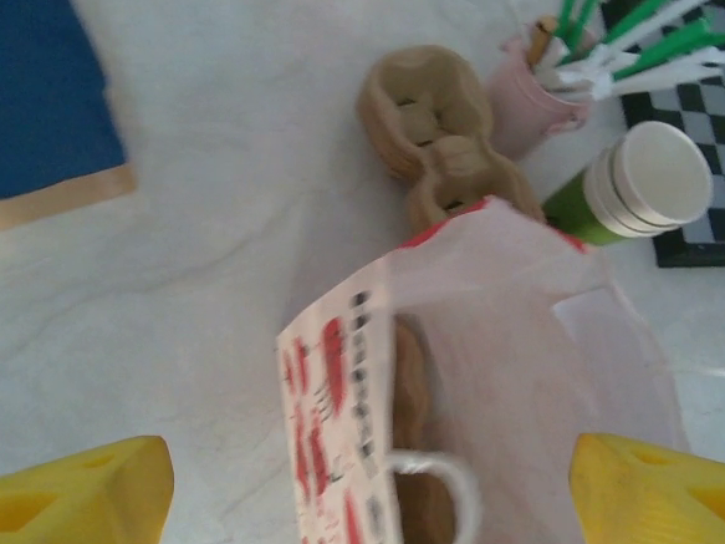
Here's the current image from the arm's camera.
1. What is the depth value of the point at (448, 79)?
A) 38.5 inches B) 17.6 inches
B) 17.6 inches
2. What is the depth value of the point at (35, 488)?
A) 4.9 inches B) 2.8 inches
B) 2.8 inches
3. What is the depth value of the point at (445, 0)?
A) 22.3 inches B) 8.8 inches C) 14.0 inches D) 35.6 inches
A) 22.3 inches
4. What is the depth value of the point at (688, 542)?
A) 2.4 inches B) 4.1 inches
A) 2.4 inches
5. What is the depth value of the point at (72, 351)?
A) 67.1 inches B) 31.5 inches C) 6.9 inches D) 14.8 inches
D) 14.8 inches
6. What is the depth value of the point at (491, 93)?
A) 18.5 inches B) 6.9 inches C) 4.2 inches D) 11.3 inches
A) 18.5 inches
